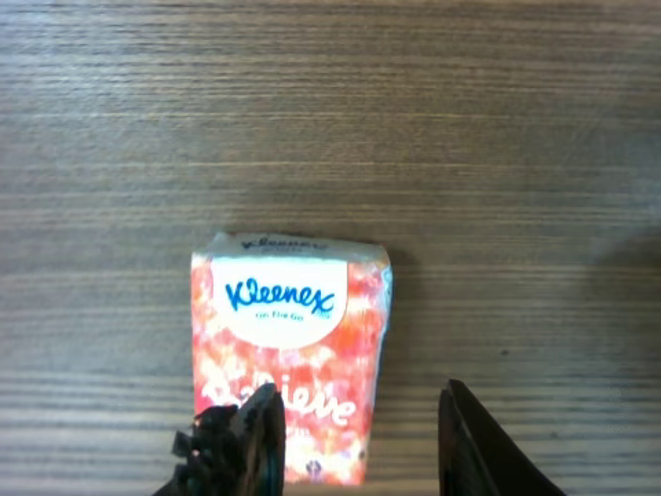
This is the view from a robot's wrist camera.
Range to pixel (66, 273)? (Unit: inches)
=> 6
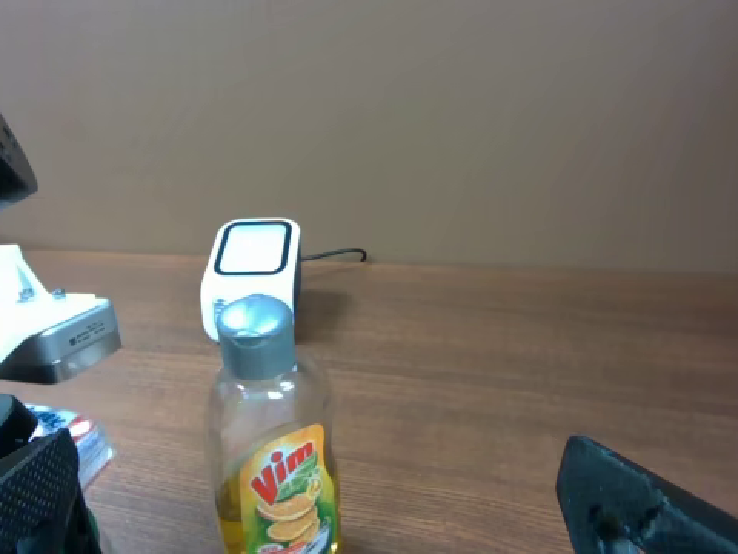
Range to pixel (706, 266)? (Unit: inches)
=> 24
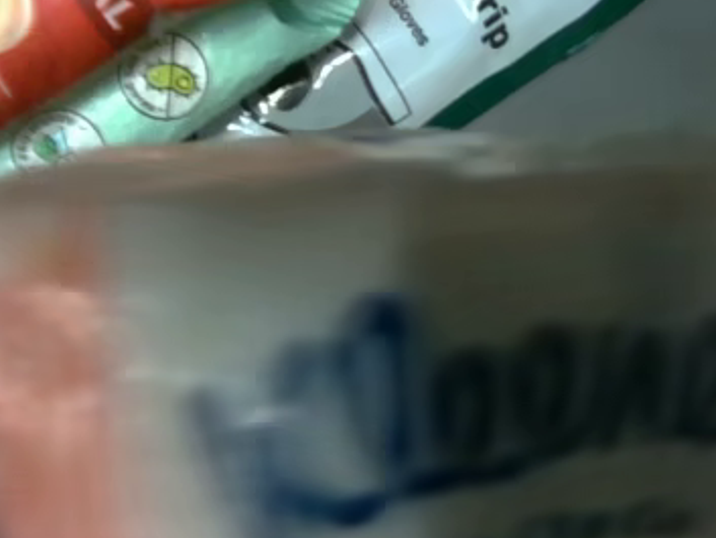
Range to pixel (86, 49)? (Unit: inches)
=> 3
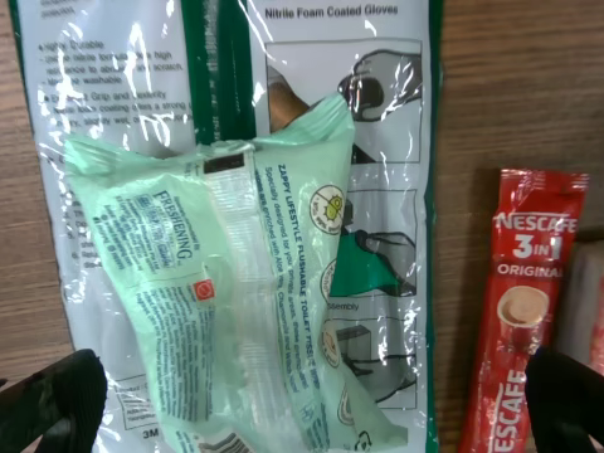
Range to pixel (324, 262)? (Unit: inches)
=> 4
